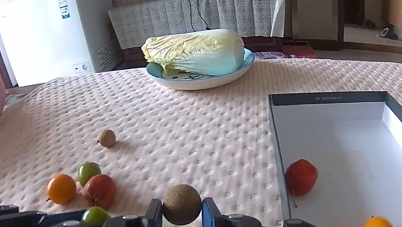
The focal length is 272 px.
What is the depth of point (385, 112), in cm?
28.4
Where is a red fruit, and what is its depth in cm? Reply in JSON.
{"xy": [301, 176], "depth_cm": 21.8}
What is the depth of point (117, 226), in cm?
8.8
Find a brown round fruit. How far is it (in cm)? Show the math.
Position in the image: (182, 204)
Opposite edges: (182, 184), (182, 225)
Span in pixels = 225 - 184 = 41 px
Physical span ≈ 2.2 cm
Depth = focal length × physical span / span in pixels = 272 × 2.2 / 41 = 14.6 cm
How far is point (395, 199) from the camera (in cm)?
19.2
